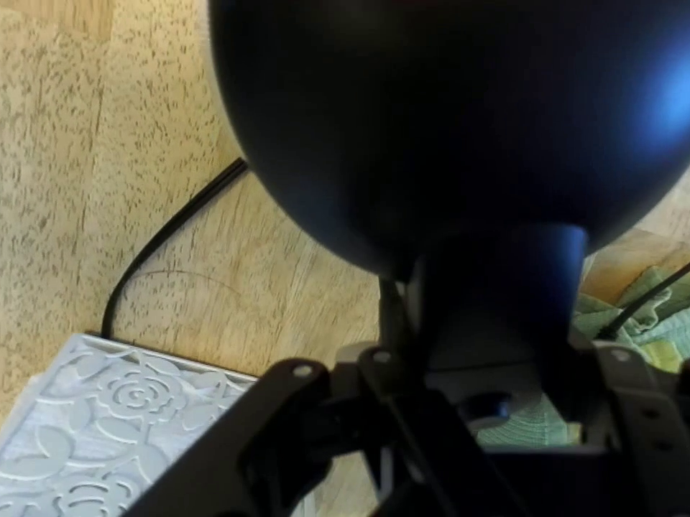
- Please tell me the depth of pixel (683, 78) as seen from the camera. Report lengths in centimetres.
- about 10.0 cm
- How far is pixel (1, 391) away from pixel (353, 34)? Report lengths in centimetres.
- about 37.3 cm
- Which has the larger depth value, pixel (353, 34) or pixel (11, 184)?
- pixel (11, 184)
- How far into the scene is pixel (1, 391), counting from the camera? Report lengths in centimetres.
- about 36.1 cm
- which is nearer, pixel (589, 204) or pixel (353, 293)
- pixel (589, 204)
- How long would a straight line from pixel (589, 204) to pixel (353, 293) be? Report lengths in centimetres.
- about 23.9 cm
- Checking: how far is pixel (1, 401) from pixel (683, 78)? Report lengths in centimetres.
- about 41.7 cm
